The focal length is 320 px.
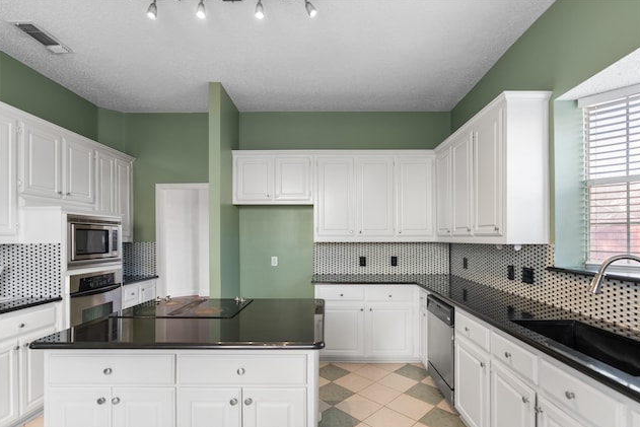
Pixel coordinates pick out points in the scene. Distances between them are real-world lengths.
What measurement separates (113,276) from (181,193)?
2.56 metres

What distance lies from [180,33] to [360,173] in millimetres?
2211

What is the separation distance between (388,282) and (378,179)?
46.4 inches

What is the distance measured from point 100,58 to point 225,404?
9.81 ft

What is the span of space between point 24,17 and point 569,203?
3944 mm

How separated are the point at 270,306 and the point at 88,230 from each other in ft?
6.32

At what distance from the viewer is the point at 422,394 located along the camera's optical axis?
287 cm

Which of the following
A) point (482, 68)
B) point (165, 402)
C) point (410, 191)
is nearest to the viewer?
point (165, 402)

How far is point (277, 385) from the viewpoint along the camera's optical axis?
5.25 ft

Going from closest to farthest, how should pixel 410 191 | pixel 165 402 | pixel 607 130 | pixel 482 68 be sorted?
pixel 165 402 < pixel 607 130 < pixel 482 68 < pixel 410 191

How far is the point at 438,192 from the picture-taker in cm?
362

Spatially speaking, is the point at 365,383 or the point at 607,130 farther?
the point at 365,383

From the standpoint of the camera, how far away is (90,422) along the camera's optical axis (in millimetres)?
1620

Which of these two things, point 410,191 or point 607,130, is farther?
point 410,191

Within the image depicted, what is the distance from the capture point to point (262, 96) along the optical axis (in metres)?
3.65

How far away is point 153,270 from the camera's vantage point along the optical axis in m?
4.14

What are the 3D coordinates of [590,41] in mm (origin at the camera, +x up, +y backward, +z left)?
(978, -1827, -1536)

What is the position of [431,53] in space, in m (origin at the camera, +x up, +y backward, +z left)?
(1.37, -2.75, -0.95)

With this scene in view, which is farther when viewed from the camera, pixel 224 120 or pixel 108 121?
pixel 108 121

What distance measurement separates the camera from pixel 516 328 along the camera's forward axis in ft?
5.62

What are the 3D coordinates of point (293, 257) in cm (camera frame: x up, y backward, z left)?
(-55, -411, 34)

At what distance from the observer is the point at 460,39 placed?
8.31 feet

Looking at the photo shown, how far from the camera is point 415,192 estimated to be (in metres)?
3.74
